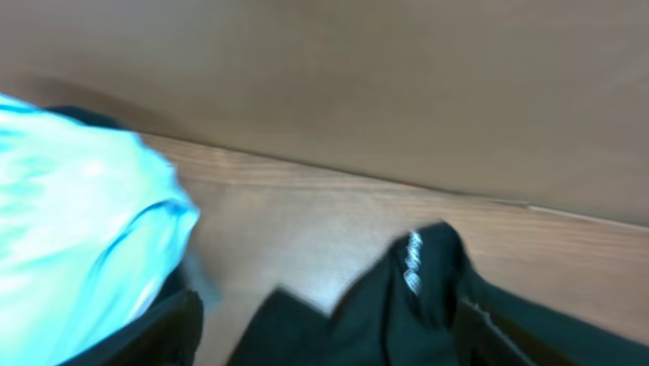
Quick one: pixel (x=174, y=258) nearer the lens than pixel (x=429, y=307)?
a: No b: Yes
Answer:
b
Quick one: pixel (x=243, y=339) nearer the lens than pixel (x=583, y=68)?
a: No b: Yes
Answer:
a
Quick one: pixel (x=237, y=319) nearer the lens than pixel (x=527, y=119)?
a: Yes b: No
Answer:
b
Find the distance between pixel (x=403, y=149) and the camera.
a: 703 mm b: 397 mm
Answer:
b
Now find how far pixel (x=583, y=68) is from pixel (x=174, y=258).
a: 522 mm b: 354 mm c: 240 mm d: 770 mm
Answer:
b
